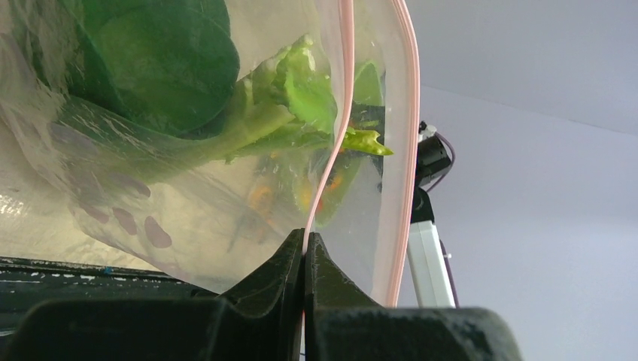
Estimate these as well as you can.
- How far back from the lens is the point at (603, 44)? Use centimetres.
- ~63.2 centimetres
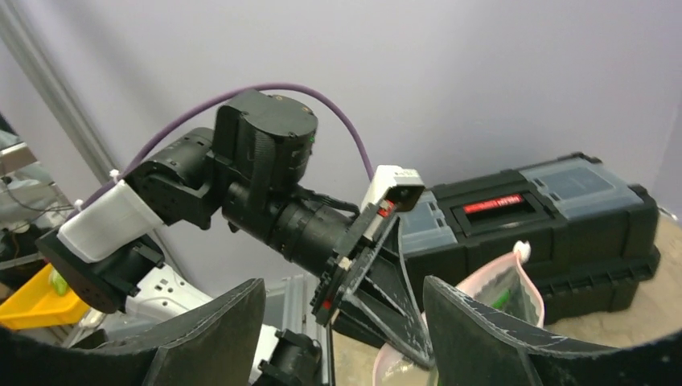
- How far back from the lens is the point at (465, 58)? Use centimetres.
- ~58.6 centimetres
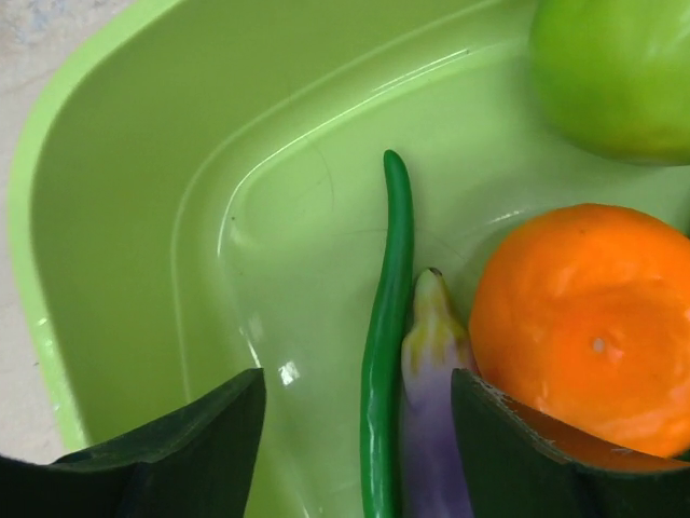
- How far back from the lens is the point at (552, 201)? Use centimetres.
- ~18.4 centimetres
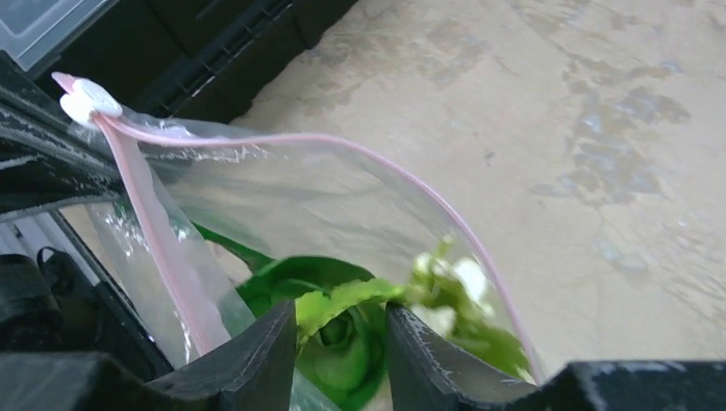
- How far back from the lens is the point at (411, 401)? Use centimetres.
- ~9.5 centimetres
